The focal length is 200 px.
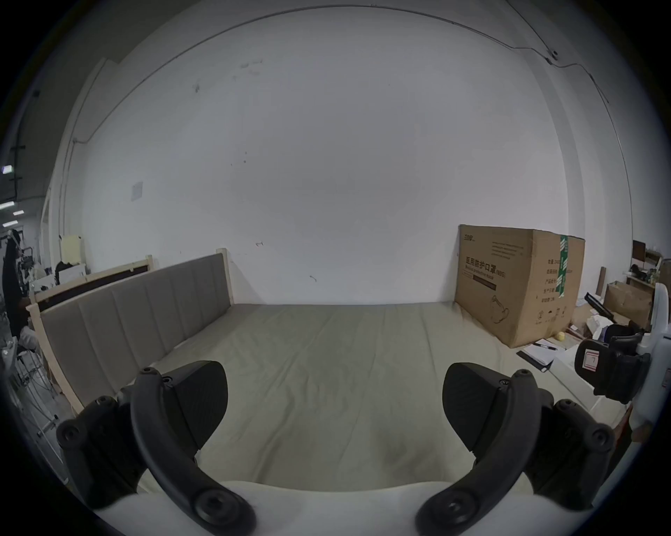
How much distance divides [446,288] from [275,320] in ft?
3.448

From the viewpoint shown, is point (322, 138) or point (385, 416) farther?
point (322, 138)

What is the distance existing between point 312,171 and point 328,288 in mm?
708

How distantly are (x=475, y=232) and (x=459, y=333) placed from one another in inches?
21.75

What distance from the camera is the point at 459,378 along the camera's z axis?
69 mm

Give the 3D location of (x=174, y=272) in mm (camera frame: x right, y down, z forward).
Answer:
(-747, 14, 723)

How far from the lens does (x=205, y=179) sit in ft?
3.601

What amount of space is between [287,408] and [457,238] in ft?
4.040

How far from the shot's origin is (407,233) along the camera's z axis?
1.099 metres

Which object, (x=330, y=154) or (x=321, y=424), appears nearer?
(x=321, y=424)

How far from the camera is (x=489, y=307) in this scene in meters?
0.768

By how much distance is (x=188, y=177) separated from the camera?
1100mm

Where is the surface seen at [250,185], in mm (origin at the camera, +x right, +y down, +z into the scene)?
(-529, -522, 1094)

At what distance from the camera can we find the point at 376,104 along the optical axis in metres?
0.926

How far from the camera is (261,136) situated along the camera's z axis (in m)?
1.020

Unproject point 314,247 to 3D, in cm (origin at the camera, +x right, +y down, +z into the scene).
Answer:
(-12.4, -12.3, 115.3)

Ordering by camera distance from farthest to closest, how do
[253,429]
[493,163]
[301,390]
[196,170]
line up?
[196,170]
[493,163]
[301,390]
[253,429]

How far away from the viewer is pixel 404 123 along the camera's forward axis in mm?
942

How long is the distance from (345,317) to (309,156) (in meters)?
0.939

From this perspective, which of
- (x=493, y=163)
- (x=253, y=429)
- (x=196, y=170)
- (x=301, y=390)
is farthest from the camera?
(x=196, y=170)

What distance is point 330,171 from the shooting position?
105.1cm

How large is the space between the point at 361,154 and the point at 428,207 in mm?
499

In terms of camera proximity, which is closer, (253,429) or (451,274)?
(253,429)
